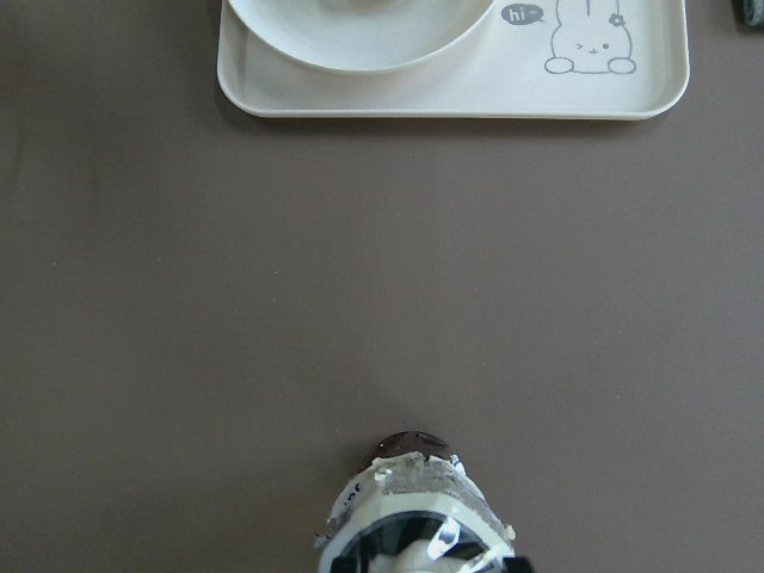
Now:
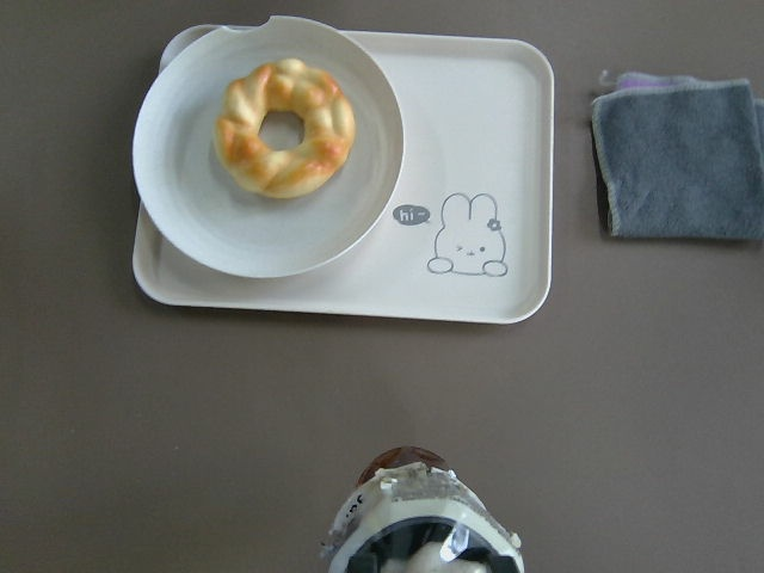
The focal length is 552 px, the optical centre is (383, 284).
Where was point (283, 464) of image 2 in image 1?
[394, 285]
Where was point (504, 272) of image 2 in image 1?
[632, 69]
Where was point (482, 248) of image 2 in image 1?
[606, 45]
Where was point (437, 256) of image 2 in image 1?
[555, 55]
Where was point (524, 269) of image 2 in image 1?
[654, 64]
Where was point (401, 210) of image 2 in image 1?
[510, 9]
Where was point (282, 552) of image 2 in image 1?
[398, 379]
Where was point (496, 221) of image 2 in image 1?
[618, 16]
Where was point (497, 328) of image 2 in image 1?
[627, 129]
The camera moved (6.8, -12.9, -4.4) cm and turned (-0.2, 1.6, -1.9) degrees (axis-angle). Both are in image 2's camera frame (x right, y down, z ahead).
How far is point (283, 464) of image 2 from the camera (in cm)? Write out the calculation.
Match in image 1: (394, 285)
Lens distortion: small
With the camera's turn undone = (394, 285) rotated by (0.2, -1.6, 1.9) degrees = (379, 283)
Parallax in y = 283 - 464 = -181 px
Pixels from centre = 283 - 284 = -1 px
Depth = (focal length * move down - pixels from centre * move ahead) / parallax = (552 * (-12.9) - (-1) * (-4.4)) / (-181) = (-7120.8 - 4.4) / (-181) = -7125.2 / (-181) = 39.4 cm
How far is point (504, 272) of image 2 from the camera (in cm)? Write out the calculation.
Match in image 1: (632, 69)
Lens distortion: small
With the camera's turn undone = (632, 69) rotated by (0.2, -1.6, 1.9) degrees = (621, 77)
Parallax in y = 77 - 272 = -195 px
Pixels from centre = 77 - 284 = -207 px
Depth = (focal length * move down - pixels from centre * move ahead) / parallax = (552 * (-12.9) - (-207) * (-4.4)) / (-195) = (-7120.8 - 910.8) / (-195) = -8031.6 / (-195) = 41.2 cm
